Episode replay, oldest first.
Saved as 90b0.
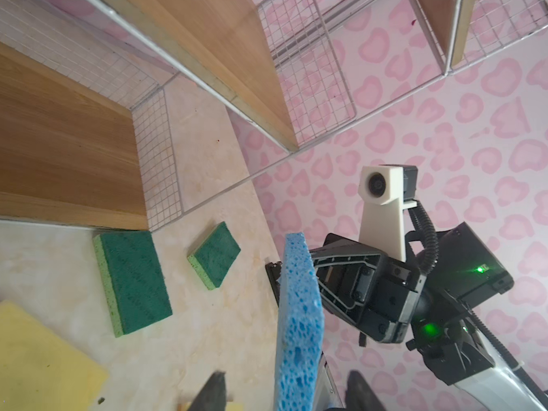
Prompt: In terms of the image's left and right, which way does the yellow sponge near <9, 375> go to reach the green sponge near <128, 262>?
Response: Right

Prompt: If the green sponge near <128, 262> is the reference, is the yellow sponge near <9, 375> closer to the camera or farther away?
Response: Closer

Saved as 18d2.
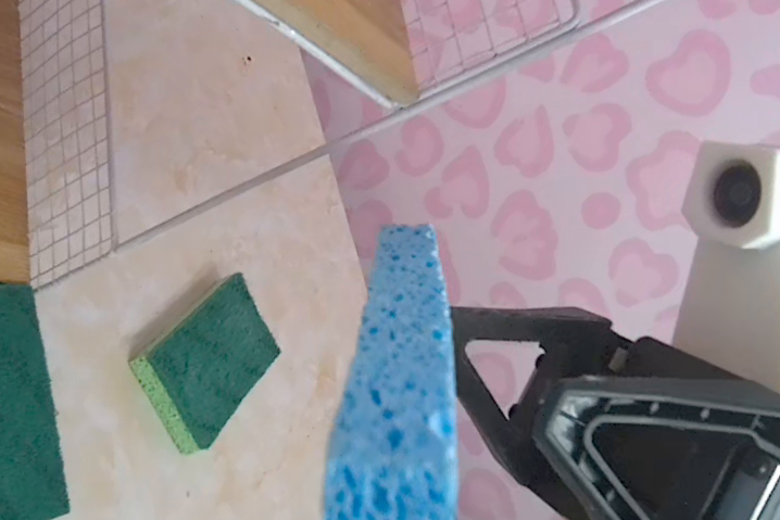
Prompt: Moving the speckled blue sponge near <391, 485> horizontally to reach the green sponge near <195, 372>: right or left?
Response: Left

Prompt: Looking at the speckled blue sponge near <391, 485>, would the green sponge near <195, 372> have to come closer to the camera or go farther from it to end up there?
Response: Closer

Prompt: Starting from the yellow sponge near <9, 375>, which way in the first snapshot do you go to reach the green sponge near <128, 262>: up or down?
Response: Up

